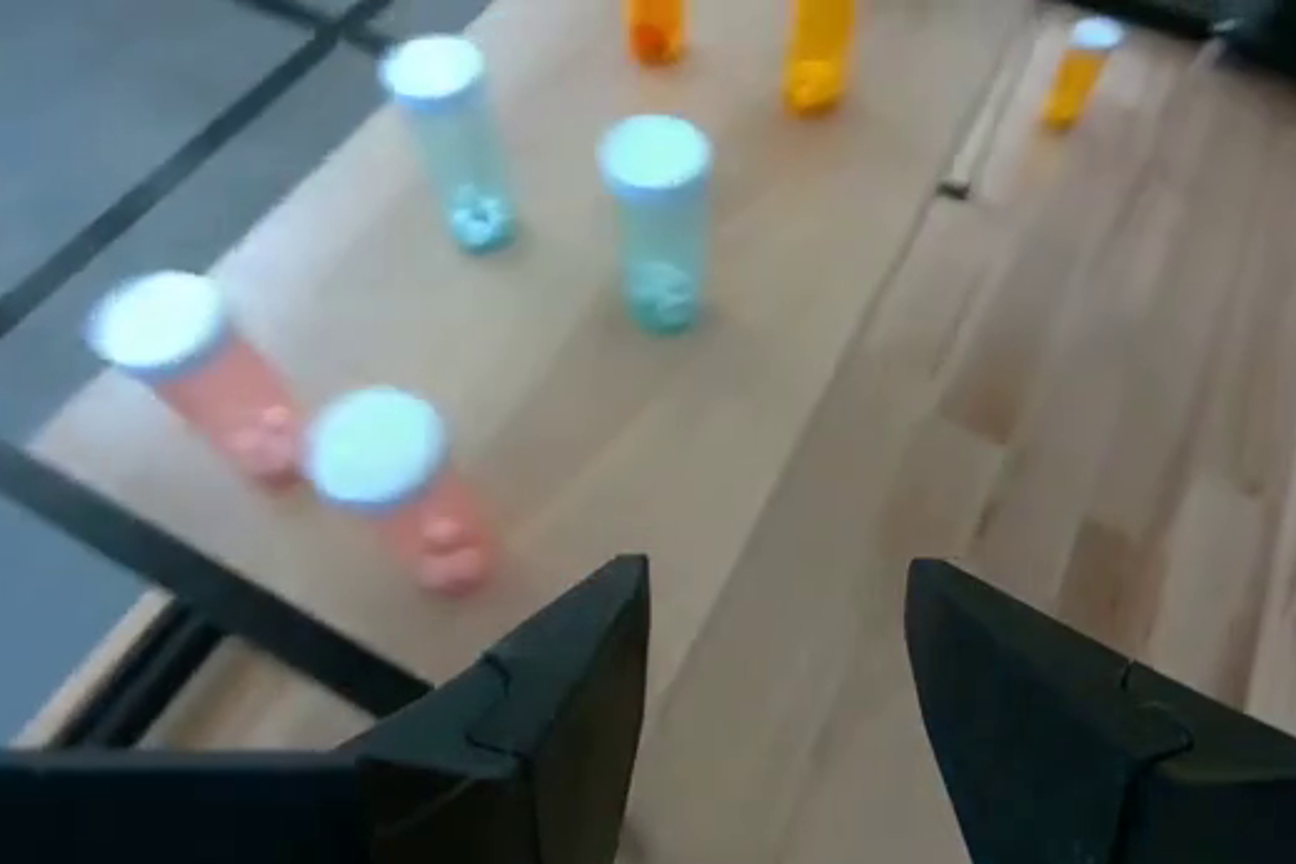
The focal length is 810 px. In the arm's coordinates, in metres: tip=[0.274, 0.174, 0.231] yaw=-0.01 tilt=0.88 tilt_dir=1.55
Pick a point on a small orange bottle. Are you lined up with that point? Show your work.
Small orange bottle: at (810, 66)
Going straight down, the gripper lands at: (742, 813)
Gap right in the image ~ 0.023 m
Gap up in the image ~ 0.224 m
Image right, in the arm's axes = (cos(yaw), sin(yaw)) = (cos(-0.01), sin(-0.01)) = (1.000, -0.010)
Image up, in the arm's axes = (-sin(yaw), cos(yaw)) = (0.010, 1.000)
Move = gap right * image right + gap up * image up = 0.023 * (1.000, -0.010) + 0.224 * (0.010, 1.000) = (0.025, 0.224) m
Target = tip + move = (0.274, 0.174) + (0.025, 0.224) = (0.299, 0.398) m
Length of the move = sqrt(0.025**2 + 0.224**2) = 0.225 m
Lined up (within 0.02 m)? 0.225 >= 0.02, so no
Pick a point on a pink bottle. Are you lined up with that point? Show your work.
Pink bottle: at (378, 473)
Going straight down, the gripper lands at: (742, 813)
Gap right in the image ~ -0.076 m
Gap up in the image ~ 0.037 m
Image right, in the arm's axes = (cos(yaw), sin(yaw)) = (cos(-0.01), sin(-0.01)) = (1.000, -0.010)
Image up, in the arm's axes = (-sin(yaw), cos(yaw)) = (0.010, 1.000)
Move = gap right * image right + gap up * image up = -0.076 * (1.000, -0.010) + 0.037 * (0.010, 1.000) = (-0.076, 0.038) m
Target = tip + move = (0.274, 0.174) + (-0.076, 0.038) = (0.198, 0.212) m
Length of the move = sqrt((-0.076)**2 + 0.038**2) = 0.085 m
Lined up (within 0.02 m)? 0.085 >= 0.02, so no
